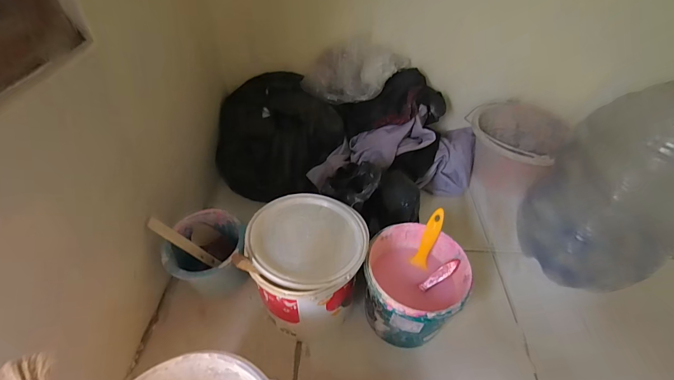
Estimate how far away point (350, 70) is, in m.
0.69
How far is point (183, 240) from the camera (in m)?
0.58
